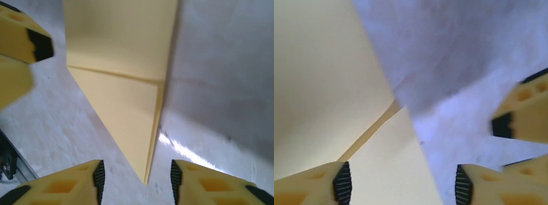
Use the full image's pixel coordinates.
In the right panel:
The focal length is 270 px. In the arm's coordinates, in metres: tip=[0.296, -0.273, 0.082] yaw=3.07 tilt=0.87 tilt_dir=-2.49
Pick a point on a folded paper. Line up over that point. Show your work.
Folded paper: pixel (291, 63)
Going straight down, the gripper lands at: (320, 148)
Offset right in the image ≈ -0.017 m
Offset up in the image ≈ 0.046 m
Image right, in the arm's axes = (cos(yaw), sin(yaw)) = (cos(3.07), sin(3.07)) = (-0.997, 0.072)
Image up, in the arm's axes = (-sin(yaw), cos(yaw)) = (-0.072, -0.997)
Move = offset right × image right + offset up × image up = -0.017 × (-0.997, 0.072) + 0.046 × (-0.072, -0.997) = (0.014, -0.047) m
Target = tip + move = (0.296, -0.273) + (0.014, -0.047) = (0.310, -0.320) m
Length of the move = √(0.014² + (-0.047)²) = 0.049 m
Already lined up (within 0.02 m)? 0.049 ≥ 0.02, so no
